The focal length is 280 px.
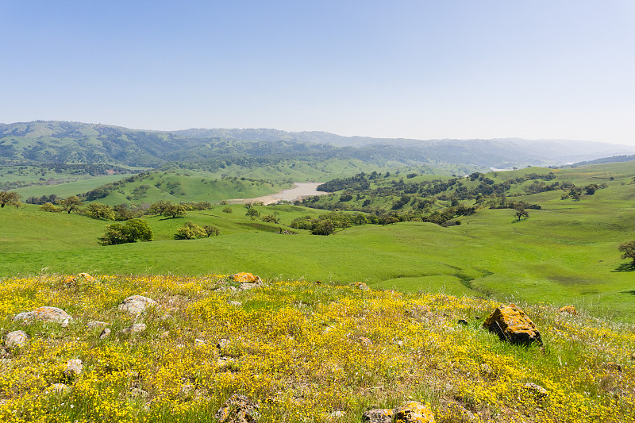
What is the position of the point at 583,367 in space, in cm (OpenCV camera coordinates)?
(846, 496, 880)

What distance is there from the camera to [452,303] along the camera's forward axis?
52.5 feet

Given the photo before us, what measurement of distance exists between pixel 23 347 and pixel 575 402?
47.0ft

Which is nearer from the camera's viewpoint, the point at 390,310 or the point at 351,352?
the point at 351,352

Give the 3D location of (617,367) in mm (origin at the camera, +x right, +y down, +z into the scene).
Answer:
(9875, 5127, 9094)

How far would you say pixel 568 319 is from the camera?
1449 cm

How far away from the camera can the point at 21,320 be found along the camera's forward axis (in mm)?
9188

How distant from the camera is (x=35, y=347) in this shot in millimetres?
7414

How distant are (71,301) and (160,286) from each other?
14.8ft

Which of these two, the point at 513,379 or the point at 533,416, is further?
the point at 513,379

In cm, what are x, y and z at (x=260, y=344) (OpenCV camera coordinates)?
(-190, 447, 925)

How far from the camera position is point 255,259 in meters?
55.4

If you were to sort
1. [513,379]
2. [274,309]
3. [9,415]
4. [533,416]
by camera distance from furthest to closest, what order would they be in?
1. [274,309]
2. [513,379]
3. [533,416]
4. [9,415]

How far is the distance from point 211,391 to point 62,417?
2.87m

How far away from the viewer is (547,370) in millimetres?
8562

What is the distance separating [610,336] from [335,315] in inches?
475

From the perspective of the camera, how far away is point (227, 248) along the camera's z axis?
206ft

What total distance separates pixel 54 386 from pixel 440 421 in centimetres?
853

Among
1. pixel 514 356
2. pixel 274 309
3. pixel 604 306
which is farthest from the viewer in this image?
pixel 604 306

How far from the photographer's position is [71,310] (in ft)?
35.8

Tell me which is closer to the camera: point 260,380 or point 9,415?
point 9,415

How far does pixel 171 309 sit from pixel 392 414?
997 cm

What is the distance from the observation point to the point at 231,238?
78.9 metres
